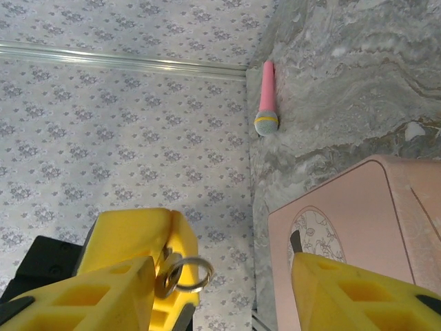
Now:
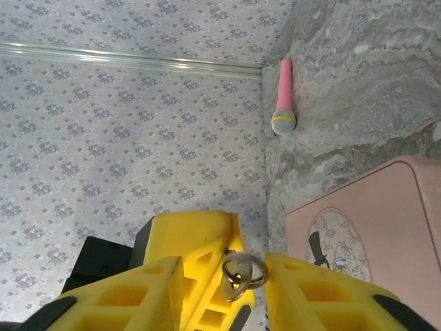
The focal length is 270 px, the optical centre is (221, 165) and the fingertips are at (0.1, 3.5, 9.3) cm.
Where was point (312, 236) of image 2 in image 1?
[293, 235]
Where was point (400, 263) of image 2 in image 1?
[373, 259]
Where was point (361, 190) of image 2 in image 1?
[337, 189]
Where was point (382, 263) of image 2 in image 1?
[357, 259]
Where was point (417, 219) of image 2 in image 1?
[388, 216]
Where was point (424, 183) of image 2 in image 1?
[394, 180]
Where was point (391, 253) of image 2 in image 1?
[365, 249]
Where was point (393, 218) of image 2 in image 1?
[366, 216]
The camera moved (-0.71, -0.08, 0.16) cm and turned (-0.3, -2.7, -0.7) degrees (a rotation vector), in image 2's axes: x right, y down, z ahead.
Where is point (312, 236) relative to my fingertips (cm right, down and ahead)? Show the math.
Same point in image 1: (293, 235)
Lens distortion: small
Corrected for the turn = (293, 235) rotated by (0.3, 2.7, 0.7) degrees = (306, 235)
Parallax in x = 306 − 312 = -6 px, too small to triangulate
Estimated depth ≈ 31.5 cm
Right of the camera = (x − centre x) × depth ÷ focal length = (312 − 221) × 31.5 ÷ 270 = 10.6 cm
Down from the camera = (y − centre y) × depth ÷ focal length = (236 − 165) × 31.5 ÷ 270 = 8.3 cm
From the fingertips = (right, down, depth) − fingertips = (10.6, 8.3, 31.5) − (0.1, 3.5, 9.3) = (10.5, 4.8, 22.2) cm
Is that point where the fingertips would close? no
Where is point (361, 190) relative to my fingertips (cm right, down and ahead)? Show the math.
Same point in image 1: (337, 189)
Lens distortion: small
Corrected for the turn = (337, 189) rotated by (0.3, 2.7, 0.7) degrees = (352, 190)
Parallax in x = 352 − 361 = -9 px, too small to triangulate
Estimated depth ≈ 23.3 cm
Right of the camera = (x − centre x) × depth ÷ focal length = (361 − 221) × 23.3 ÷ 270 = 12.1 cm
Down from the camera = (y − centre y) × depth ÷ focal length = (190 − 165) × 23.3 ÷ 270 = 2.2 cm
From the fingertips = (right, down, depth) − fingertips = (12.1, 2.2, 23.3) − (0.1, 3.5, 9.3) = (12.0, -1.3, 14.0) cm
Is that point where the fingertips would close? no
